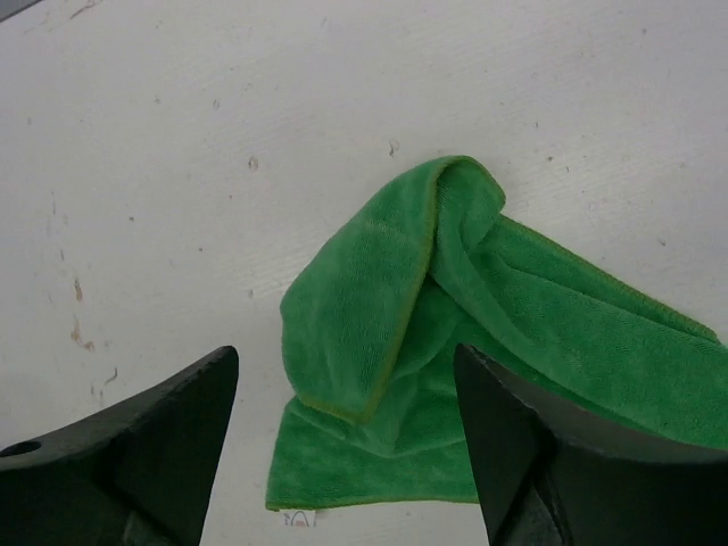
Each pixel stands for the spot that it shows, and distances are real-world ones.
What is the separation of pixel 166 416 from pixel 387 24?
24.7 cm

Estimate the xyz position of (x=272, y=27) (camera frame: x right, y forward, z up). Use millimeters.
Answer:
(-61, 272, 154)

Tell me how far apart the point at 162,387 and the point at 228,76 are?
0.237 metres

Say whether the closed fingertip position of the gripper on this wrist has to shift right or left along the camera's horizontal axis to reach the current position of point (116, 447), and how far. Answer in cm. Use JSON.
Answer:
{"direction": "left", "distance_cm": 3.5}

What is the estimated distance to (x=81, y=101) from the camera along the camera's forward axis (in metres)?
0.305

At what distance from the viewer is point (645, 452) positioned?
0.062 metres

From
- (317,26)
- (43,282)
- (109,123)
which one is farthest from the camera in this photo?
(43,282)

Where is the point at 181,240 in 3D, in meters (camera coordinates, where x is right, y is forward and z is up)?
(-0.127, 0.295, 0.024)

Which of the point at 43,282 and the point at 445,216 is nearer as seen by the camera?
the point at 445,216

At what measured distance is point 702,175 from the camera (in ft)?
0.747

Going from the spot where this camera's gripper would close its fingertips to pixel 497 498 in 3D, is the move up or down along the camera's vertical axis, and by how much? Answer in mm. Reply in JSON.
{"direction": "down", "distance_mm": 28}

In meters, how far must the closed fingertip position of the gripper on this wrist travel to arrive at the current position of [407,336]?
0.103

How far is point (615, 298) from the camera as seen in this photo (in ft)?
0.781

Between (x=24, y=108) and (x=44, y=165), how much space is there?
0.043 metres

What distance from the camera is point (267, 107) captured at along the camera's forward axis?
276mm

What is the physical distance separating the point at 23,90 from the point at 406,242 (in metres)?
0.305

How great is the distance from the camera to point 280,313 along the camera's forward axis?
0.858ft

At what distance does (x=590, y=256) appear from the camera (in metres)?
0.242

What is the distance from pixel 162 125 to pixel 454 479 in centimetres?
29.2

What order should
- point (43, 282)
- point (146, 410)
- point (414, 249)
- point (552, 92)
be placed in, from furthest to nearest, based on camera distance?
1. point (43, 282)
2. point (552, 92)
3. point (414, 249)
4. point (146, 410)

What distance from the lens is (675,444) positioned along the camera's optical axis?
72mm

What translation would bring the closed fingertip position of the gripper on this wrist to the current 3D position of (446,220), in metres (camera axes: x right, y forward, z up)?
(0.047, 0.079, 0.053)

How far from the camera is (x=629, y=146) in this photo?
234 mm

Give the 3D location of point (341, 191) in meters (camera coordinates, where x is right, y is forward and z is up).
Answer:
(-0.018, 0.270, 0.052)

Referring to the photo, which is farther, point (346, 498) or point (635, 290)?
point (346, 498)

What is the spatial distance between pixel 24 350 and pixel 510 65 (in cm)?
39.0

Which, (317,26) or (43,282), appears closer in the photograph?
(317,26)
